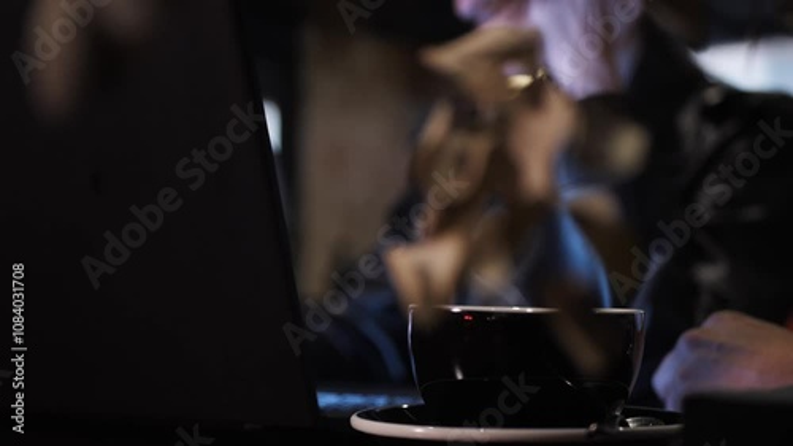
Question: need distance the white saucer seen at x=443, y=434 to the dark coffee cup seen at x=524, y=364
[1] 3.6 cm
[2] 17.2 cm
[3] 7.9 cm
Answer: [3]

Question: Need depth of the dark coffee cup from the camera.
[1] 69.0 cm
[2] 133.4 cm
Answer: [1]

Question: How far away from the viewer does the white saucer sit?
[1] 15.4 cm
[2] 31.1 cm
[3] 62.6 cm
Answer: [3]

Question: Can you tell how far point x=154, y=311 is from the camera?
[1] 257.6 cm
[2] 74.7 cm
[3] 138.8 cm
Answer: [2]

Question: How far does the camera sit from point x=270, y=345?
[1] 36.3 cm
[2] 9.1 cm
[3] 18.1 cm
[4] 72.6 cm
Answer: [4]

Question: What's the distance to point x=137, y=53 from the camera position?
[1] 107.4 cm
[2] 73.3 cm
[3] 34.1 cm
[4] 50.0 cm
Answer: [2]

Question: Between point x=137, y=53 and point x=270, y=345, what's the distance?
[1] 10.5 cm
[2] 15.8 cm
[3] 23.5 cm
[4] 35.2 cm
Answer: [2]

